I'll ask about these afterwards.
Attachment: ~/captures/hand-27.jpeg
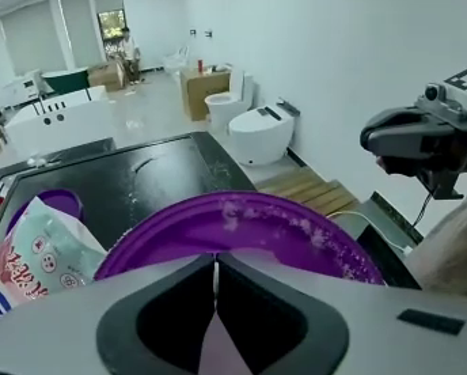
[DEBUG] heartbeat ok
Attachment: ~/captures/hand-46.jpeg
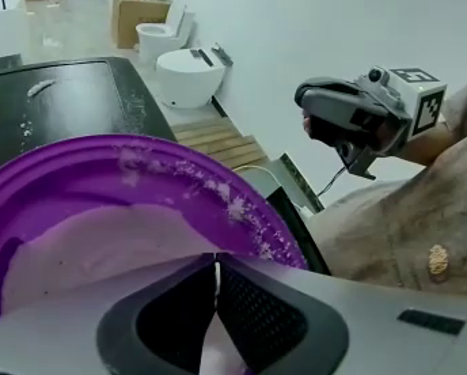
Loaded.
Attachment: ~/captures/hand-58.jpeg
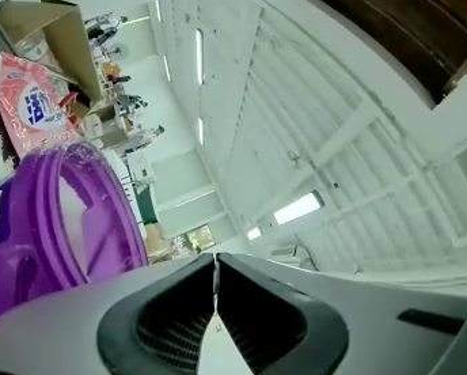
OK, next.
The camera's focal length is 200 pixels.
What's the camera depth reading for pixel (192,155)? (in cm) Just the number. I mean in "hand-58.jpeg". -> 517.1
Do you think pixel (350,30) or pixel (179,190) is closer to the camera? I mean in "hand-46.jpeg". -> pixel (179,190)
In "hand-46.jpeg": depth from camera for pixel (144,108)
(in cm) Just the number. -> 30.6
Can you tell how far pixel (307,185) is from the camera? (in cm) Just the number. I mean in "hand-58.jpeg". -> 244.1
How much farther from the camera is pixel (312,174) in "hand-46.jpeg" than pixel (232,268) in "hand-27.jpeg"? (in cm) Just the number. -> 131.4
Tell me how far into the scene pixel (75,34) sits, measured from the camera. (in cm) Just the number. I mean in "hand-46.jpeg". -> 170.0
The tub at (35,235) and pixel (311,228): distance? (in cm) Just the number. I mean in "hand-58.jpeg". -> 310.7
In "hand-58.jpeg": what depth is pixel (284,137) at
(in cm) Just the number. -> 263.9
